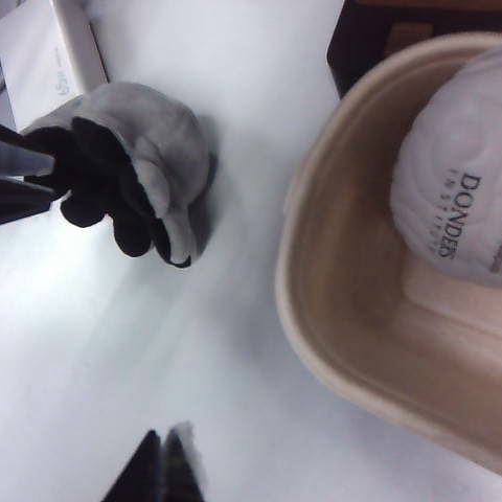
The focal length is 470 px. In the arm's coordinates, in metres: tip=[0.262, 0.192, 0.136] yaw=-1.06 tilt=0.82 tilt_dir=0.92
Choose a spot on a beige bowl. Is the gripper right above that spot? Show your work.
Beige bowl: pixel (431, 349)
Spot straight below the gripper: (294, 388)
Offset right in the image: about 0.052 m
Offset up in the image: about 0.018 m
Image right, in the arm's axes = (cos(yaw), sin(yaw)) = (cos(-1.06), sin(-1.06)) = (0.489, -0.872)
Image up, in the arm's axes = (-sin(yaw), cos(yaw)) = (0.872, 0.489)
Move = offset right * image right + offset up * image up = 0.052 * (0.489, -0.872) + 0.018 * (0.872, 0.489) = (0.041, -0.037) m
New position = tip + move = (0.262, 0.192) + (0.041, -0.037) = (0.303, 0.155) m
Length of the move = sqrt(0.041^2 + (-0.037)^2) = 0.055 m
Lined up (within 0.02 m)? 0.055 >= 0.02, so no
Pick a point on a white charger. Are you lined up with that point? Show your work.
White charger: pixel (47, 47)
Spot straight below the gripper: (294, 388)
Offset right in the image: about -0.111 m
Offset up in the image: about 0.158 m
Image right, in the arm's axes = (cos(yaw), sin(yaw)) = (cos(-1.06), sin(-1.06)) = (0.489, -0.872)
Image up, in the arm's axes = (-sin(yaw), cos(yaw)) = (0.872, 0.489)
Move = offset right * image right + offset up * image up = -0.111 * (0.489, -0.872) + 0.158 * (0.872, 0.489) = (0.083, 0.174) m
New position = tip + move = (0.262, 0.192) + (0.083, 0.174) = (0.345, 0.366) m
Length of the move = sqrt(0.083^2 + 0.174^2) = 0.193 m
Lined up (within 0.02 m)? 0.193 >= 0.02, so no
